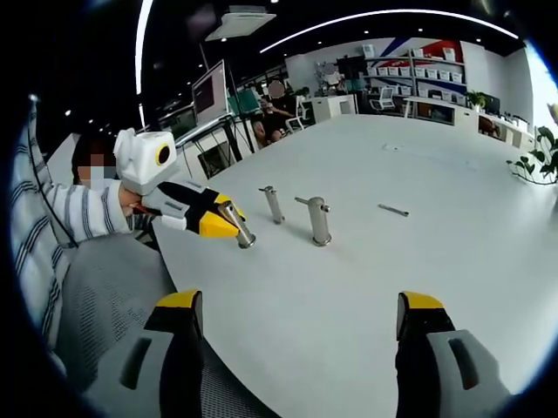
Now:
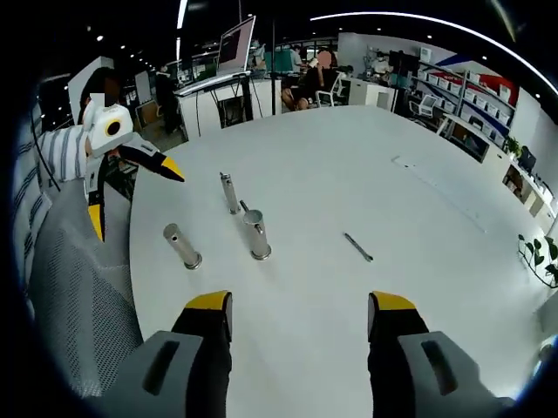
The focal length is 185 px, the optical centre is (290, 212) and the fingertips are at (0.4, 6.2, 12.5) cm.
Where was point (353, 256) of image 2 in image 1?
[393, 218]
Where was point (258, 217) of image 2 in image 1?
[319, 200]
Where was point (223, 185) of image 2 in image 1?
[267, 196]
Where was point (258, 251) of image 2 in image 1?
[321, 238]
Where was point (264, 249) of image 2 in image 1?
[325, 236]
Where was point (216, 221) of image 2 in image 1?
[266, 233]
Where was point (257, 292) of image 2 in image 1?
[335, 268]
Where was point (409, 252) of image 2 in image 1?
[431, 201]
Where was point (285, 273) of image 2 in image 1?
[350, 246]
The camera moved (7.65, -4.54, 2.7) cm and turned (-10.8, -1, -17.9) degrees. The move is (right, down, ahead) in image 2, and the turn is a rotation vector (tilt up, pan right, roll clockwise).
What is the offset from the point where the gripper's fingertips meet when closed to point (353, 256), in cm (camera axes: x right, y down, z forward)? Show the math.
Same point in image 1: (393, 218)
Lens distortion: too large to triangulate
Depth by eye ≈ 21.6 cm
Right of the camera ≈ 7.7 cm
Down from the camera ≈ 5.4 cm
From the fingertips = (right, down, depth) - fingertips = (7.7, 5.4, 21.6) - (0.4, 6.2, 12.5) = (7.3, -0.8, 9.1) cm
Between the fingers? no
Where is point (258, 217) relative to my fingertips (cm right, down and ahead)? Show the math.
Same point in image 1: (319, 200)
Lens distortion: small
Corrected for the turn = (319, 200) rotated by (10.8, 1, 17.9) degrees = (331, 175)
Disparity in x = 331 - 258 = 73 px
Pixels from centre = 331 - 290 = 41 px
Depth = (focal length * move right - pixels from centre * move ahead) / disparity = (185 * 7.65 - 41 * 2.7) / 73 = (1415.25 - 110.7) / 73 = 1304.55 / 73 = 17.9 cm
Right of the camera = (x - centre x) * depth / focal length = (258 - 290) * 17.9 / 185 = -3.1 cm
Down from the camera = (y - centre y) * depth / focal length = (217 - 212) * 17.9 / 185 = 0.5 cm
From the fingertips = (right, down, depth) - fingertips = (-3.1, 0.5, 17.9) - (0.4, 6.2, 12.5) = (-3.5, -5.7, 5.4) cm
Between the fingers? no
